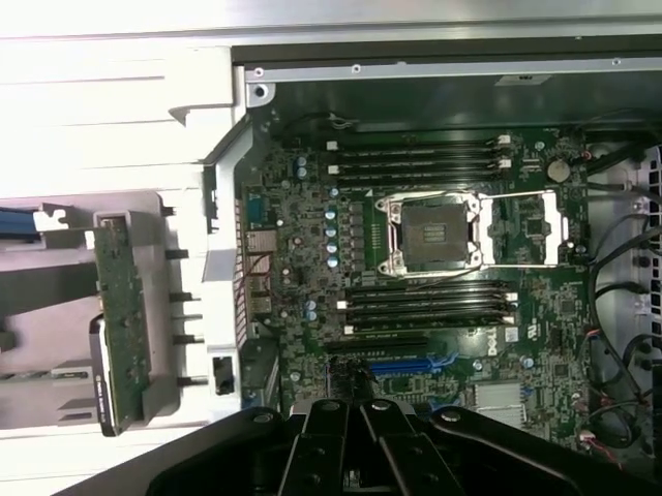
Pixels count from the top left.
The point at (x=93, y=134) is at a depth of 0.368 m.
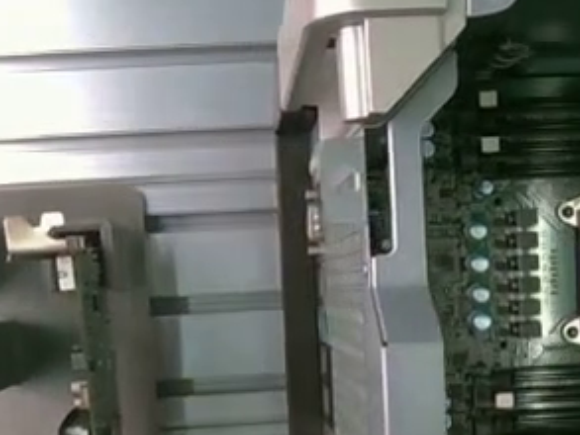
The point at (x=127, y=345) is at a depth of 0.364 m.
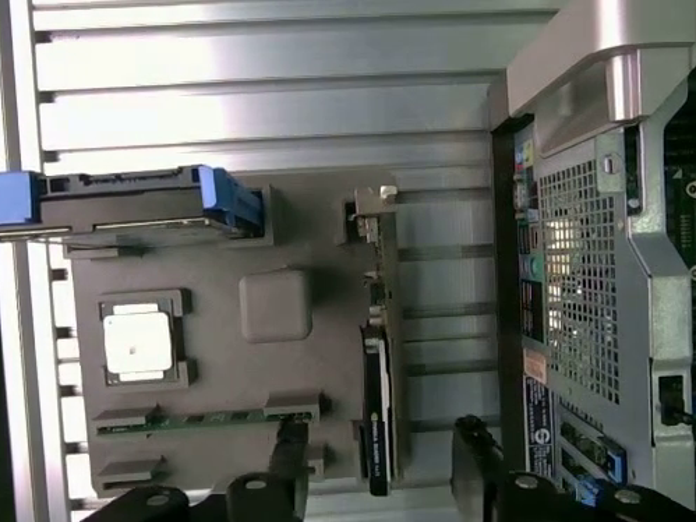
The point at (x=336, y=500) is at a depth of 0.380 m.
